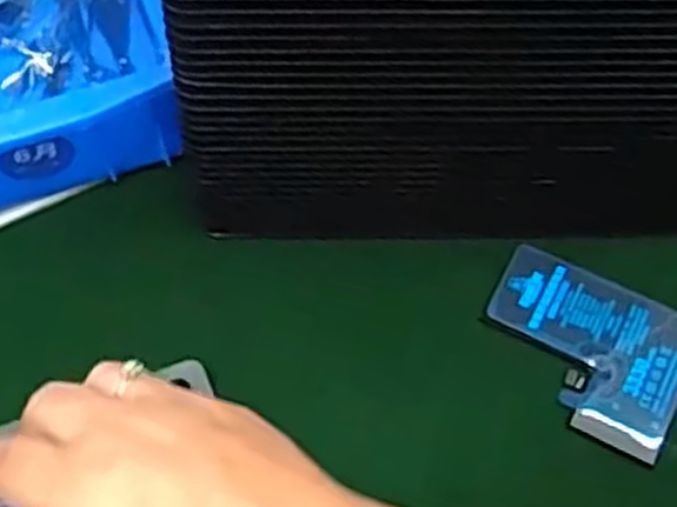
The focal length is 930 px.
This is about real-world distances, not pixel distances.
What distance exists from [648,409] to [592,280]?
5.4 centimetres

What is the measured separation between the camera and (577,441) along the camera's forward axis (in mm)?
340

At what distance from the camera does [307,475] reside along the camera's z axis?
26.1 centimetres

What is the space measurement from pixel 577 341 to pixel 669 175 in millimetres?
69

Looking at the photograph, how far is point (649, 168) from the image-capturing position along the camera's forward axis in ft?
1.15

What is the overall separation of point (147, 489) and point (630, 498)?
0.599ft

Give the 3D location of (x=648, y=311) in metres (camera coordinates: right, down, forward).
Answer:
(0.117, 0.022, 0.364)

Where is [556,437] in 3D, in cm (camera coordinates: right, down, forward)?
(7.8, 6.7, 34.1)

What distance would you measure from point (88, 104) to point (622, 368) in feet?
0.71

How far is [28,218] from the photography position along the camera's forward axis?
37.2 cm

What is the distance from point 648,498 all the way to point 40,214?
256mm

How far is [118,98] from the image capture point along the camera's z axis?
0.33 m

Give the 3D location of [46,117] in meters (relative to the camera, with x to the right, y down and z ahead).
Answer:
(-0.102, -0.048, 0.321)

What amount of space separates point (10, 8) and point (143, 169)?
0.334 ft

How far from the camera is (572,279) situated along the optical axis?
36.8cm

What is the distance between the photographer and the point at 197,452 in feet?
0.83

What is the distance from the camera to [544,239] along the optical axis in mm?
380

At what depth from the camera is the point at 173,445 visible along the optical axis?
254 mm
